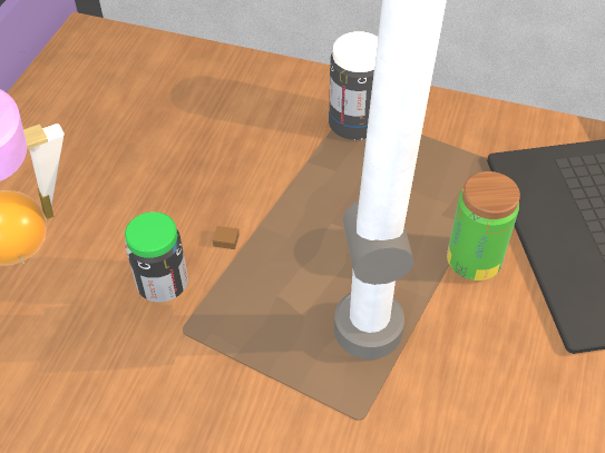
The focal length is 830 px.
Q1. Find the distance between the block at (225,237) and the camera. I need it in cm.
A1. about 106.9 cm

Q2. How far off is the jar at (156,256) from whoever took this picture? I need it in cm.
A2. about 94.9 cm

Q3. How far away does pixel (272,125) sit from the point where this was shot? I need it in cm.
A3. about 121.8 cm

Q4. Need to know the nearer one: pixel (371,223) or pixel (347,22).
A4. pixel (371,223)

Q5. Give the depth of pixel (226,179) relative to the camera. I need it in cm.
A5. about 115.0 cm

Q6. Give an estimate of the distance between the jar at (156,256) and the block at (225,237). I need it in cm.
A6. about 13.9 cm

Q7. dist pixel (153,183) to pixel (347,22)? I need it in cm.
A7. about 45.3 cm

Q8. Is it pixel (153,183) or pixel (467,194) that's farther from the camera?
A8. pixel (153,183)

